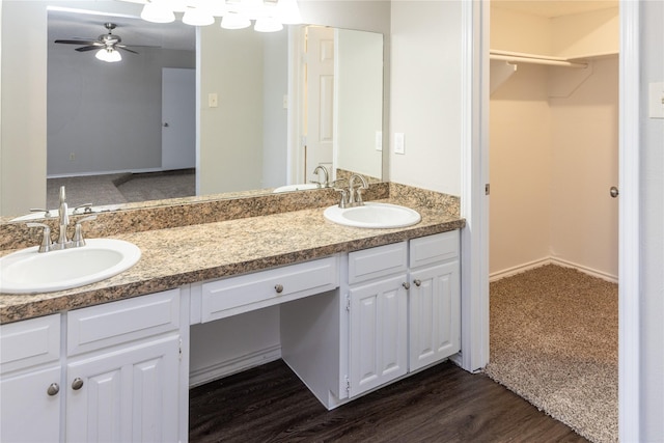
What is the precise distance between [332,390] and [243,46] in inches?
62.0

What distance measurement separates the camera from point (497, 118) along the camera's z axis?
3.36 m

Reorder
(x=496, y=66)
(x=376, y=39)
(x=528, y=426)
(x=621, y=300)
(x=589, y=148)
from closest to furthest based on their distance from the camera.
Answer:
(x=621, y=300)
(x=528, y=426)
(x=376, y=39)
(x=496, y=66)
(x=589, y=148)

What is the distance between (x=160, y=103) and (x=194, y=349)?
109 cm

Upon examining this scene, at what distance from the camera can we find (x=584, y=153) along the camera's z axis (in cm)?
356

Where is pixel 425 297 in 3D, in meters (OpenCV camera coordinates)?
(0.42, 0.34, 2.08)

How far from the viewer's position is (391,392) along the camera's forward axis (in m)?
2.08

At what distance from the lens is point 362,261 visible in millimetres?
1859

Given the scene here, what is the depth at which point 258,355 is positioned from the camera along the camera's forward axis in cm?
231

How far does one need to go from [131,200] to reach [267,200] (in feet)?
1.98

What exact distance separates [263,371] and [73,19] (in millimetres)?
1710

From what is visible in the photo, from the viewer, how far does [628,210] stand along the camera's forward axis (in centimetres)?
144

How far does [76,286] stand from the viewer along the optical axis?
1272 mm

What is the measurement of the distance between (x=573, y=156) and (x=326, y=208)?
232 centimetres

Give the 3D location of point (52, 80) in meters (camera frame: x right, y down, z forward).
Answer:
(-1.04, -0.52, 1.72)

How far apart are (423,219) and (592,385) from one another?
1068 millimetres

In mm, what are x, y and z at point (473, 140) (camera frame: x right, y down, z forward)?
(636, -363, 2078)

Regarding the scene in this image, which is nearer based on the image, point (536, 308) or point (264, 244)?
point (264, 244)

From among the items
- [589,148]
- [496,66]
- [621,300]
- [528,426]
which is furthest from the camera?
[589,148]

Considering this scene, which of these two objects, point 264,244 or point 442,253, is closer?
point 264,244

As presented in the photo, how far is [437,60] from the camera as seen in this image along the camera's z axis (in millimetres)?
2205

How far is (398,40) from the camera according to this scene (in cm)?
244

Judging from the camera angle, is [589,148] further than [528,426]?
Yes
